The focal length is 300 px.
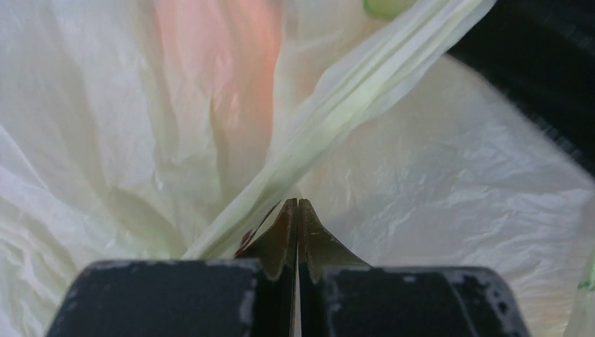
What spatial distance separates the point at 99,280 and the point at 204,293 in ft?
0.04

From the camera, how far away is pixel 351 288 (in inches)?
1.25

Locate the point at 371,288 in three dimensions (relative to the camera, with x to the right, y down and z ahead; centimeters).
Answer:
(0.7, 1.2, 3.2)

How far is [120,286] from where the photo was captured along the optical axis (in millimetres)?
32

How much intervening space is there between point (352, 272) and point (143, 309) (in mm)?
22

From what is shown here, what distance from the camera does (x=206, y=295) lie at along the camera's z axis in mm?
31

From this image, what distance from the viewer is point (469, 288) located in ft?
0.10

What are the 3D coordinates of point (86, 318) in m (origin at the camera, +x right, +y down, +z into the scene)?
(-0.021, 0.015, 0.030)

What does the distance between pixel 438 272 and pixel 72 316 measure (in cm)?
3.8

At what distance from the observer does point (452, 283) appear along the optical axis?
3.2 centimetres

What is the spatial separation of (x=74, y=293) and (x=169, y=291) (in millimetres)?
10

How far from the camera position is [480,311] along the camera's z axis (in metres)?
0.03

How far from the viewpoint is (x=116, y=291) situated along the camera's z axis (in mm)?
31

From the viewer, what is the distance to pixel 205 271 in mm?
33

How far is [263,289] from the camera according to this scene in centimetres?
3.9

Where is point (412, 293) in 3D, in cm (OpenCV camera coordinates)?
(1.1, 1.3, 3.1)
